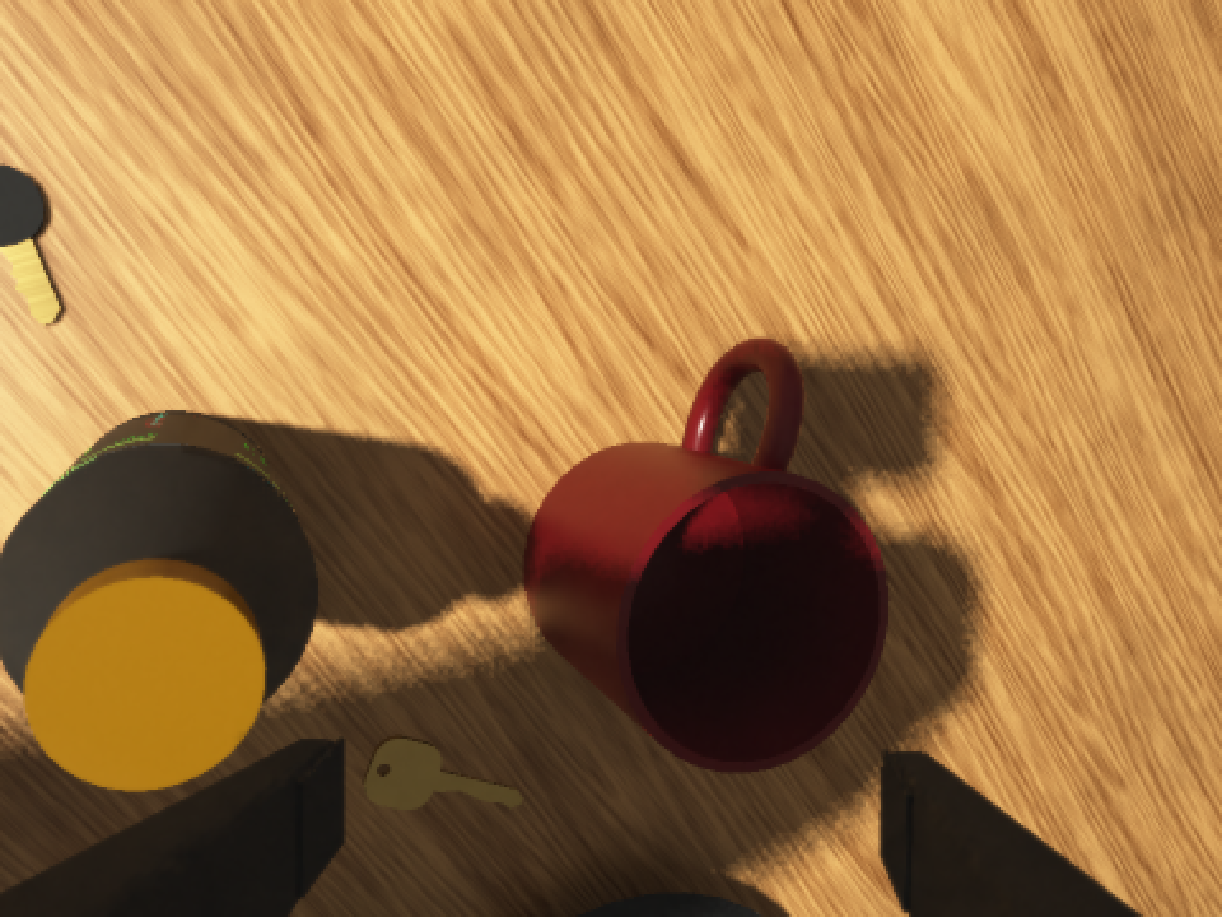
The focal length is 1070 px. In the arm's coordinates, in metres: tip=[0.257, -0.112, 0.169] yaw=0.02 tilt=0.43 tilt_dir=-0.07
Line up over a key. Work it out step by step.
Key: at (423, 778)
Spot straight below the gripper: (403, 560)
Gap right in the image ≈ 0.005 m
Gap up in the image ≈ -0.069 m
Image right, in the arm's axes = (cos(yaw), sin(yaw)) = (cos(0.02), sin(0.02)) = (1.000, 0.020)
Image up, in the arm's axes = (-sin(yaw), cos(yaw)) = (-0.020, 1.000)
Move = gap right × image right + gap up × image up = 0.005 × (1.000, 0.020) + (-0.069) × (-0.020, 1.000) = (0.006, -0.069) m
Target = tip + move = (0.257, -0.112) + (0.006, -0.069) = (0.263, -0.181) m
Distance to move = √(0.006² + (-0.069)²) = 0.069 m
Already lined up (within 0.02 m)? 0.069 ≥ 0.02, so no
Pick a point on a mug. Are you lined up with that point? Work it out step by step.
Mug: at (721, 589)
Spot straight below the gripper: (403, 560)
Gap right in the image ≈ 0.106 m
Gap up in the image ≈ -0.017 m
Image right, in the arm's axes = (cos(yaw), sin(yaw)) = (cos(0.02), sin(0.02)) = (1.000, 0.020)
Image up, in the arm's axes = (-sin(yaw), cos(yaw)) = (-0.020, 1.000)
Move = gap right × image right + gap up × image up = 0.106 × (1.000, 0.020) + (-0.017) × (-0.020, 1.000) = (0.106, -0.015) m
Target = tip + move = (0.257, -0.112) + (0.106, -0.015) = (0.363, -0.127) m
Distance to move = √(0.106² + (-0.015)²) = 0.107 m
Lined up (within 0.02 m)? 0.107 ≥ 0.02, so no
